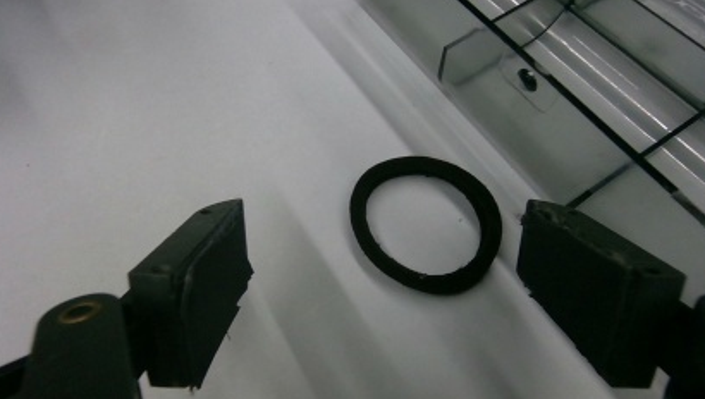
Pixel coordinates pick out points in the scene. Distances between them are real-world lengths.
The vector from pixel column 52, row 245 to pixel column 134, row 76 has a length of 2.9 inches.
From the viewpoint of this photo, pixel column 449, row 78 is 4.8 inches away.
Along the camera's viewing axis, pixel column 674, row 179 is 4.8 inches out.
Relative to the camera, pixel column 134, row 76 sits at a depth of 6.0 inches.
